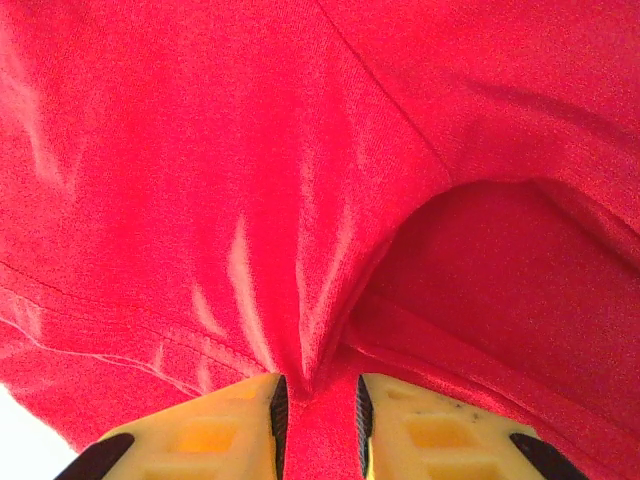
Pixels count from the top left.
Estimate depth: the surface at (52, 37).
Its depth is about 0.120 m.
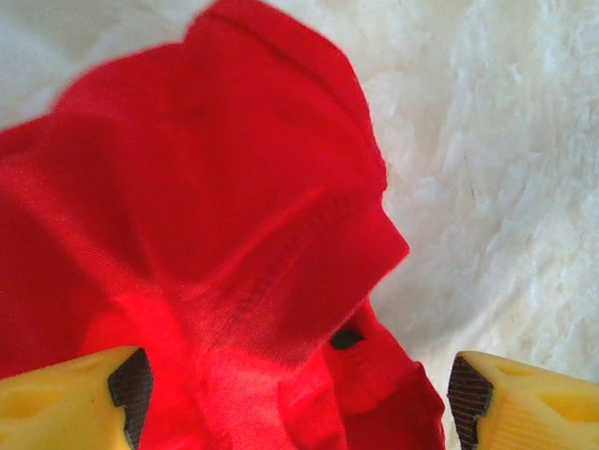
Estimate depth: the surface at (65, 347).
Its depth is about 0.110 m.
